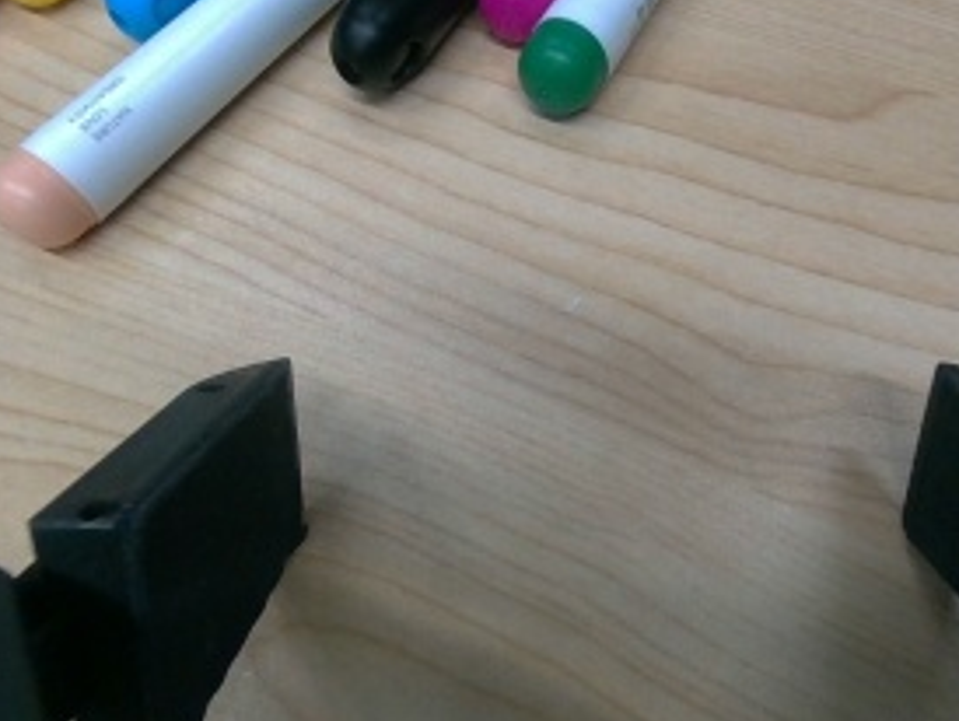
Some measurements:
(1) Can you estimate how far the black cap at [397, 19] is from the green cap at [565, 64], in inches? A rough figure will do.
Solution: ~1 inch
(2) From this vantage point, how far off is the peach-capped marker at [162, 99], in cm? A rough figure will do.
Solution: ~12 centimeters
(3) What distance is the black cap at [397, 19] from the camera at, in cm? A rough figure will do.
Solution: ~13 centimeters
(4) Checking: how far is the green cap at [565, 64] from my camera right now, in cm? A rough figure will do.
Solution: ~13 centimeters
